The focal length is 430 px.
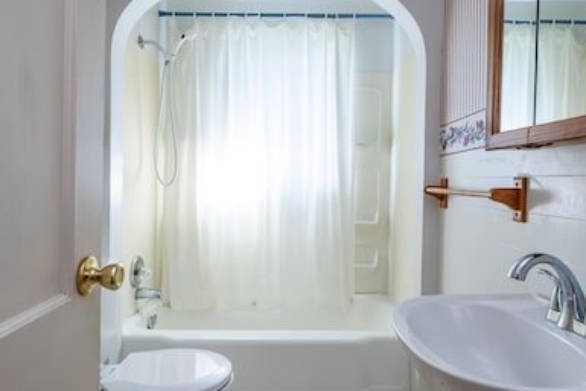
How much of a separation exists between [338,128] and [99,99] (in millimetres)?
1862

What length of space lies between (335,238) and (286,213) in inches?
12.6

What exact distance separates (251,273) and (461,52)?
165cm

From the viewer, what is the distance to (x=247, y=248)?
255cm

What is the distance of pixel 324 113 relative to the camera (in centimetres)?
251

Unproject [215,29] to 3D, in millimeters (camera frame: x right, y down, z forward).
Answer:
(-452, -975, 2502)

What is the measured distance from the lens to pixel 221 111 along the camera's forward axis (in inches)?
99.3

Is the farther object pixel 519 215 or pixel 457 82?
pixel 457 82

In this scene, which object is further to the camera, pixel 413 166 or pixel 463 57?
pixel 413 166

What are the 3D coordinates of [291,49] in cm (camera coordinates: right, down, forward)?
(-1, -86, 251)

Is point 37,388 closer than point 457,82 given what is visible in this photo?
Yes

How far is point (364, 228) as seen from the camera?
2732 mm

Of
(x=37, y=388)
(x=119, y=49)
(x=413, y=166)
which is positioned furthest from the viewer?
(x=413, y=166)

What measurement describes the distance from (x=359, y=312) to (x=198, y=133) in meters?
1.44

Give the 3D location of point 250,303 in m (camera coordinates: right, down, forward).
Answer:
(-0.25, 0.63, 2.56)

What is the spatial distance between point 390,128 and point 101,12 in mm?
2149

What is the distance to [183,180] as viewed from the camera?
99.0 inches

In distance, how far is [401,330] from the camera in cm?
92

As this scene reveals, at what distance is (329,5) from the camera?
8.43 ft

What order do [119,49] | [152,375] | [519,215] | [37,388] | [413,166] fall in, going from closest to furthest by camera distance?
[37,388] → [519,215] → [152,375] → [119,49] → [413,166]

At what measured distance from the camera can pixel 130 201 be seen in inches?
86.6

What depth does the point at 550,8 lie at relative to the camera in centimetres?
105

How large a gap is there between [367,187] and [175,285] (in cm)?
129
